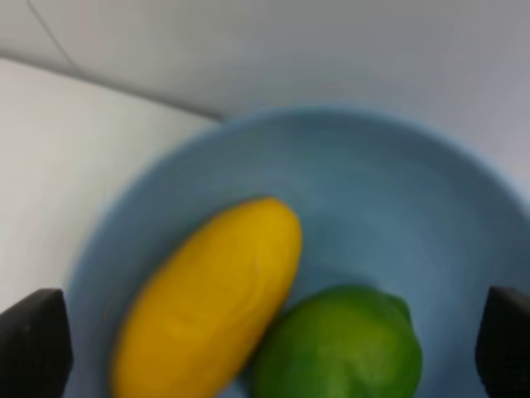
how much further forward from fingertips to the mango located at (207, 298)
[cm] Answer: approximately 7.4cm
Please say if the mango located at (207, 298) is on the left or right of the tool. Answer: left
